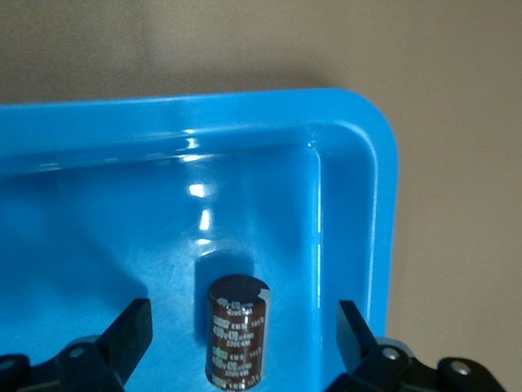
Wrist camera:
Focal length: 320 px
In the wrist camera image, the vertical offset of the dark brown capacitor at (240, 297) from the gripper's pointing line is 2 cm up.
